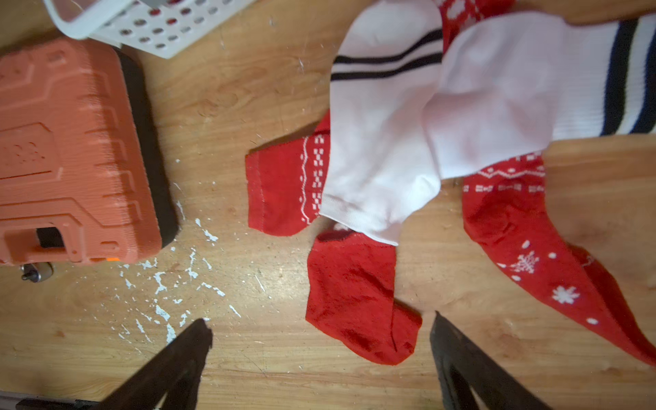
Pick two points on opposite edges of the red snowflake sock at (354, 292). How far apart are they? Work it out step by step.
Real size ≈ 11.8 cm
Endpoints: (308, 274), (421, 319)
Size in the image = √((421 - 308)² + (319 - 274)²) = 122 px
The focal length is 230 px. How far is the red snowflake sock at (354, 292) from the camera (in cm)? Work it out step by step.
Distance = focal length · real size / size in the image = 230 · 11.8 / 122 = 22.2 cm
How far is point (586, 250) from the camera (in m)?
0.185
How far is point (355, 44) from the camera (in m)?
0.178
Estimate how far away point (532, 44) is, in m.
0.154
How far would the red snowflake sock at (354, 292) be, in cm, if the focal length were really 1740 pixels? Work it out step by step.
Distance = focal length · real size / size in the image = 1740 · 11.8 / 122 = 168.3 cm
